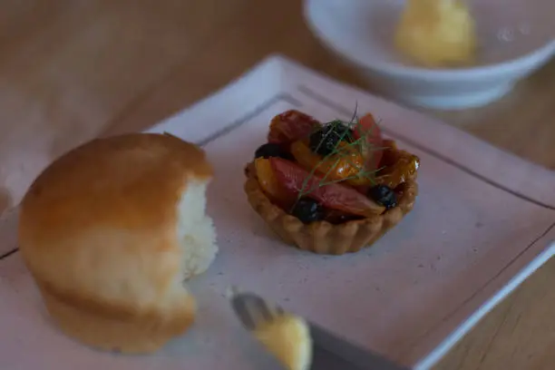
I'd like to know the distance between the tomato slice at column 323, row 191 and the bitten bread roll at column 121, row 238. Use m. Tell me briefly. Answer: Best guess: 0.085 meters.
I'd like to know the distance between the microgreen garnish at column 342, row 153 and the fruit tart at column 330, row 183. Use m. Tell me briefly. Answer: Best guess: 0.014 meters.
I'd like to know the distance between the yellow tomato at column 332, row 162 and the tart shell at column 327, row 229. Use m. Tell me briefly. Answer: Best guess: 0.027 meters.
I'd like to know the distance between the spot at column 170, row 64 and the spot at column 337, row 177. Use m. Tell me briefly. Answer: Best guess: 0.175 meters.
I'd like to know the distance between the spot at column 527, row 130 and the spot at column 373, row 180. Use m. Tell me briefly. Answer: Best guess: 0.112 meters.
